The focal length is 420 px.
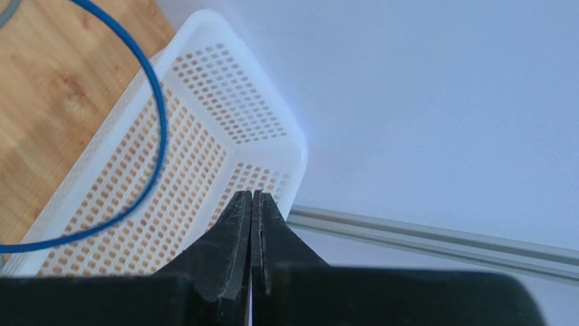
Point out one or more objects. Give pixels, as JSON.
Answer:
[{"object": "blue cable", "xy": [162, 115]}]

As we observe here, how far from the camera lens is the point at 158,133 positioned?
473mm

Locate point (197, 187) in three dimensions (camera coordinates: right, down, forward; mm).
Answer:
(-119, 32, 529)

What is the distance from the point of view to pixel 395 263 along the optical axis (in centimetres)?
64.6

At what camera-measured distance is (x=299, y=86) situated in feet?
1.618

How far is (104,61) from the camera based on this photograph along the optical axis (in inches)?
16.19

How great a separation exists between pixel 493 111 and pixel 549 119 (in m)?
0.046

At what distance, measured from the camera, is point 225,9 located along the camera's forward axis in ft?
1.432

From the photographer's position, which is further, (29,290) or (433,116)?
(433,116)

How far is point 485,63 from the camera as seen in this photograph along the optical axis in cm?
37.9

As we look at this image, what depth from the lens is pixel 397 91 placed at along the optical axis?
0.443 meters

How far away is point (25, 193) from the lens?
0.357m

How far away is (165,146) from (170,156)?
0.026 m

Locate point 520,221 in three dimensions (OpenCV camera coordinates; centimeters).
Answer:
(28.8, 7.4, 55.0)

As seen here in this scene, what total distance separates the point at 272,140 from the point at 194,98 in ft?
0.372

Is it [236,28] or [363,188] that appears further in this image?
[363,188]

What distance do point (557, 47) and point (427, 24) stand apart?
0.099 meters

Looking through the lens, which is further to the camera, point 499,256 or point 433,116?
point 499,256
